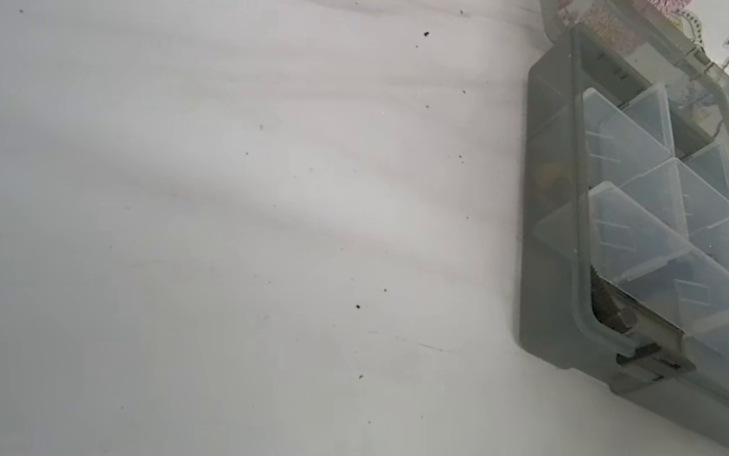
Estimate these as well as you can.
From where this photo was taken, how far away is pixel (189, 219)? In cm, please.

21.6 cm

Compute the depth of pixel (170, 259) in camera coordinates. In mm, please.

207 mm

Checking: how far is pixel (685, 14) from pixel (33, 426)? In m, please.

0.631 m

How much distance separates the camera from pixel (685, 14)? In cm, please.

56.1 cm

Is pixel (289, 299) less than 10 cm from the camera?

no

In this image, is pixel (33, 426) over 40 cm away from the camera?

no

